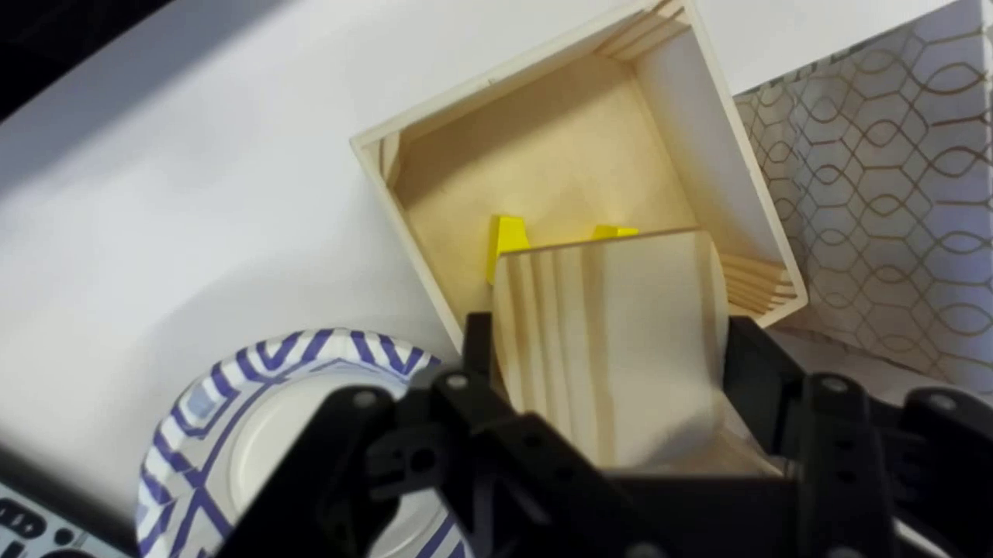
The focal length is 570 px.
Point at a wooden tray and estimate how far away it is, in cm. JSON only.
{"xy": [587, 138], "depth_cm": 25.7}
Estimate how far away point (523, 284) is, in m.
0.155
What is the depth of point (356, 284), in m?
0.252
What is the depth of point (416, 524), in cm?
26.8
